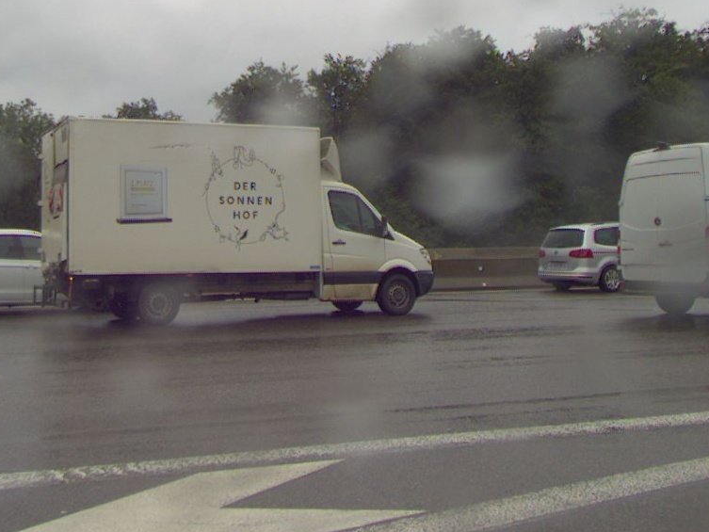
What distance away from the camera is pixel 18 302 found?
16.8m

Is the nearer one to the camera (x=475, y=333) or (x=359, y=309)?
(x=475, y=333)

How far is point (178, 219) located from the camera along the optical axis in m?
14.3

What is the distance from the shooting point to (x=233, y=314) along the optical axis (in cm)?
1538

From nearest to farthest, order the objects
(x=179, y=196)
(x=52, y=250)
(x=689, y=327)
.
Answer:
(x=689, y=327)
(x=52, y=250)
(x=179, y=196)

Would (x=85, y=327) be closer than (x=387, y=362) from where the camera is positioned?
Yes

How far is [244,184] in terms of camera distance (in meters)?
14.8

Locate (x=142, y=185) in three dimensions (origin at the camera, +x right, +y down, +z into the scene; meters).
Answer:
(-3.27, -1.18, 13.99)

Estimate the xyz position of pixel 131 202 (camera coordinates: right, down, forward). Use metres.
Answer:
(-3.43, -0.91, 13.90)

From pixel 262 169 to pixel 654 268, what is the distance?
20.2 ft

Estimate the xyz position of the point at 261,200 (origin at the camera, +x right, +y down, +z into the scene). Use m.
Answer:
(-1.53, -1.02, 15.00)

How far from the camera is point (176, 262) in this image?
14.9 metres

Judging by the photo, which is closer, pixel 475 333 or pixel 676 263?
pixel 475 333

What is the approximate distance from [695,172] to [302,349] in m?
6.47

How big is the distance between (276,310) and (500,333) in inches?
222

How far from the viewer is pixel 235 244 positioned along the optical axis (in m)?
14.8

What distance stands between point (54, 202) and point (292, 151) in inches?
160

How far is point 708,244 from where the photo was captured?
1472 centimetres

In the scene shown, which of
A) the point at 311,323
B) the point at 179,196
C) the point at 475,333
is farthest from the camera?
the point at 311,323

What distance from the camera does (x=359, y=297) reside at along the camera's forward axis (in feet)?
53.4

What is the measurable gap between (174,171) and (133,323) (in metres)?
2.35

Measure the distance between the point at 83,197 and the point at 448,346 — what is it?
6406 millimetres

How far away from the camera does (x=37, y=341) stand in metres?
13.6
